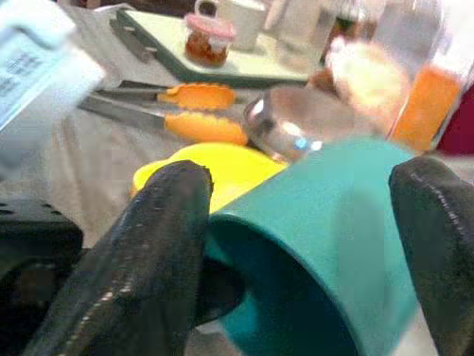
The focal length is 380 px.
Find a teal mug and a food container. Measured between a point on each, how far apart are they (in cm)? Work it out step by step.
Teal mug: pixel (310, 240), depth ≈ 10.8 cm
Food container: pixel (210, 36), depth ≈ 55.7 cm
Offset across the image ≈ 24.3 cm
Depth offset = 55.7 − 10.8 = 44.9 cm
Distance = √(offset across the image² + depth offset²) = √(24.3² + 44.9²) = 51.1 cm
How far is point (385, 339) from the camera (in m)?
0.108
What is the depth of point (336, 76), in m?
0.525
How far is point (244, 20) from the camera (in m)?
0.678
